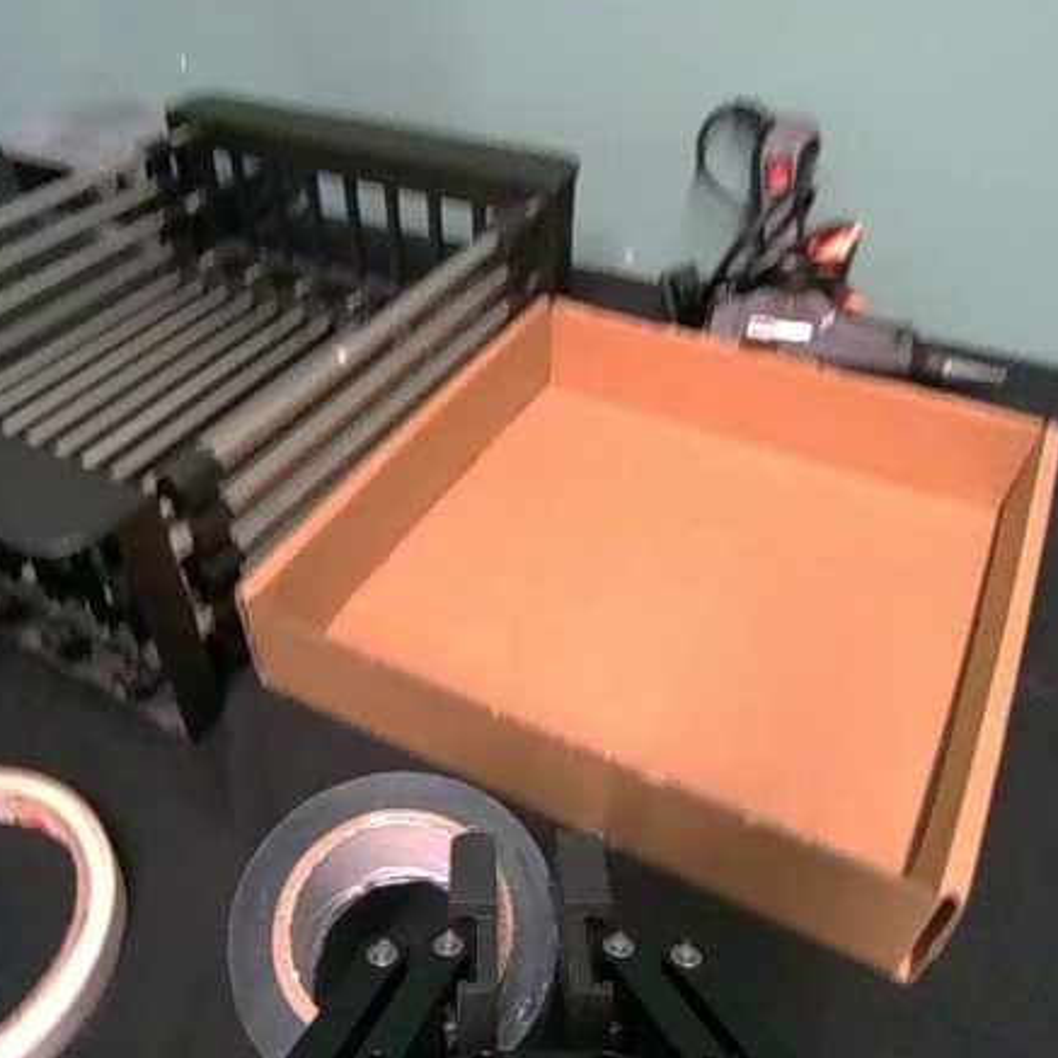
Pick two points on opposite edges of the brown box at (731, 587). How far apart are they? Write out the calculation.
True span ≈ 20.4 cm
Edges: (396, 431), (1008, 716)
Span in the image = √((1008 - 396)² + (716 - 431)²) = 675 px
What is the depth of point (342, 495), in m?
0.31
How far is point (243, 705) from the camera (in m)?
0.30
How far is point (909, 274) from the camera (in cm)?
43.3
